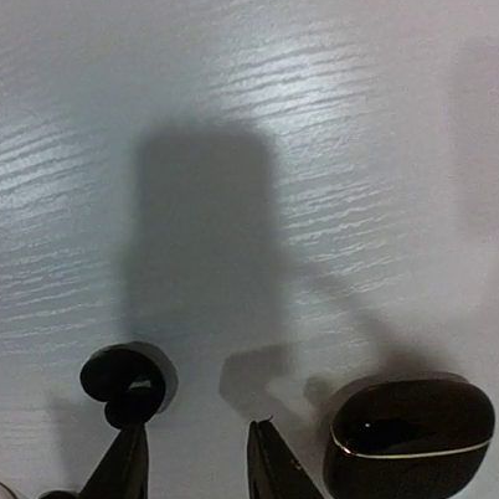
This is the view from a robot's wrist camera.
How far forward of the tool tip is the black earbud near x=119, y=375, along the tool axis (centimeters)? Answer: ~2.4 centimeters
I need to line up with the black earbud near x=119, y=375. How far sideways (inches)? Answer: Left 0.9 inches
